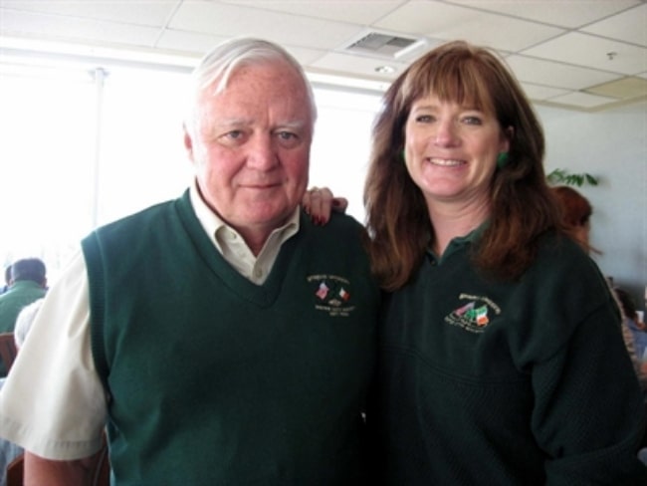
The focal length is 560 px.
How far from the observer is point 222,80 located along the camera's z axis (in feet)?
3.69

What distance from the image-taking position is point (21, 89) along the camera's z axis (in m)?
5.52

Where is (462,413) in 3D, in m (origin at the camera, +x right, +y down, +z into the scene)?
(0.28, 0.35, 1.15)

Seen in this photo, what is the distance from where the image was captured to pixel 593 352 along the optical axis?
3.50 feet

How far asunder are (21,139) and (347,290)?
5359mm

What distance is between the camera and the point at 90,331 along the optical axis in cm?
105

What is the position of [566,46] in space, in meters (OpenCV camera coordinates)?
(2.05, -1.65, 4.75)

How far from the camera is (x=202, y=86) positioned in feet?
3.76

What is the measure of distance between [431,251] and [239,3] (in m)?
3.10

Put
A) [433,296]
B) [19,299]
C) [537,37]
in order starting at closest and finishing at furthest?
[433,296] < [19,299] < [537,37]

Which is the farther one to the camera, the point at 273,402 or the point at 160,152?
the point at 160,152

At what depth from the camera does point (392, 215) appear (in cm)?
149

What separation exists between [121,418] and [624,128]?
283 inches

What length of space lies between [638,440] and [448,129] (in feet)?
2.43

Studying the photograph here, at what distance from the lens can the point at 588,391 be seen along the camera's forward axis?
106cm

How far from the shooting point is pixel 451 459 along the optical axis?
117 cm

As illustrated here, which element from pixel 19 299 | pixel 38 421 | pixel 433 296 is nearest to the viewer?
pixel 38 421

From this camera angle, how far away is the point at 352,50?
4984 mm

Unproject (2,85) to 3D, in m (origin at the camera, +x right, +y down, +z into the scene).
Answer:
(-3.10, -1.53, 5.46)

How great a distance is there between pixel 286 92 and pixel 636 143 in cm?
673

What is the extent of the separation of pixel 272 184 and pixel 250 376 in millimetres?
390

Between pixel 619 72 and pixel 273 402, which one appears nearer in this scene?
pixel 273 402
